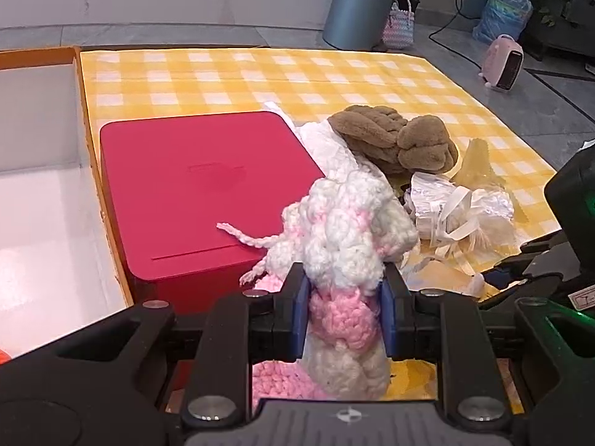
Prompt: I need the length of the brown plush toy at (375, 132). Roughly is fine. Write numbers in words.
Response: ten centimetres

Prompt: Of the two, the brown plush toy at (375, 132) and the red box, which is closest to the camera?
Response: the red box

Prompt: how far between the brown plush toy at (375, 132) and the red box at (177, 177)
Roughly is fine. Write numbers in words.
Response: twenty-three centimetres

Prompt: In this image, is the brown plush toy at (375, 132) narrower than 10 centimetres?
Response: yes

